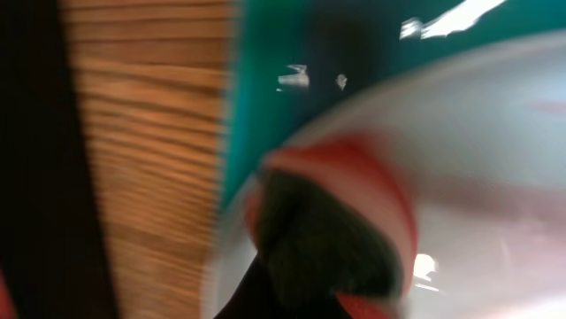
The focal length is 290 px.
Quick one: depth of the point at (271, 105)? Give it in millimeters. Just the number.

89

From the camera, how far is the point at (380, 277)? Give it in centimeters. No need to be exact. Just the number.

8

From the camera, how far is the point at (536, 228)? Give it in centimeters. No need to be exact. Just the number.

8

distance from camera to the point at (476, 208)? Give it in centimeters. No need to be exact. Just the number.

8

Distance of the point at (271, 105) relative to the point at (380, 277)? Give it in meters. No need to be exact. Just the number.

0.06

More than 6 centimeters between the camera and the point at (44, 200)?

Yes

